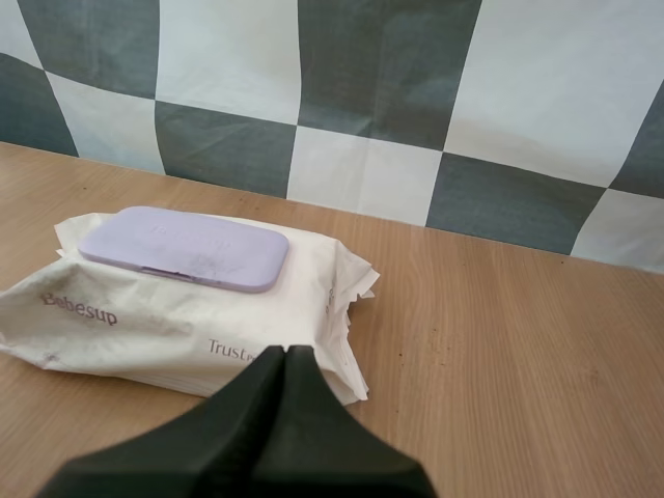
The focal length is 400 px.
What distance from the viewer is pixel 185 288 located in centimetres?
21.1

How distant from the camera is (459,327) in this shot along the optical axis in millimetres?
312

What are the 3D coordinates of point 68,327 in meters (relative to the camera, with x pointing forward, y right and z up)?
(0.228, -0.152, -0.043)

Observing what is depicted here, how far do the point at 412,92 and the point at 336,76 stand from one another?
0.248ft

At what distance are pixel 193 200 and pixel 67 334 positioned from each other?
0.223m

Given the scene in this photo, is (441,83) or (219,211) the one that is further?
(219,211)

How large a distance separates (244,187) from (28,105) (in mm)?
299

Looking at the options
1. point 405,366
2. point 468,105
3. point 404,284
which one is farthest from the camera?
point 468,105

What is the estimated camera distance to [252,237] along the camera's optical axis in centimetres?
24.9

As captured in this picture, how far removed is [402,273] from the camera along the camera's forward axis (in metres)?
0.364

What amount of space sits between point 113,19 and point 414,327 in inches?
16.82

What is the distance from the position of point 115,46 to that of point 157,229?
11.88 inches

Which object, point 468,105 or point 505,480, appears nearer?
point 505,480

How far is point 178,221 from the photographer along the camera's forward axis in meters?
0.253

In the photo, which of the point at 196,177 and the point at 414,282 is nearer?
the point at 414,282

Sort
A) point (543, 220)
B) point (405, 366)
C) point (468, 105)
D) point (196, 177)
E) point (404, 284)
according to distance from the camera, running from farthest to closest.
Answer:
point (196, 177) > point (543, 220) > point (468, 105) > point (404, 284) > point (405, 366)

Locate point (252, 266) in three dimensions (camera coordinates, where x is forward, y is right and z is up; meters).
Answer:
(0.225, -0.046, -0.007)

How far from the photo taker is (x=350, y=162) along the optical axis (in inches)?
17.02

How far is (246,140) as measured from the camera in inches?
17.34

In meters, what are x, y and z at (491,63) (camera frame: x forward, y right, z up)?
(0.347, 0.136, 0.165)

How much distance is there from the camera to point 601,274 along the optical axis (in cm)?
40.2

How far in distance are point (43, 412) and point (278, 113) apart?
12.98 inches

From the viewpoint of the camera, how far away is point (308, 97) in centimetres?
41.3
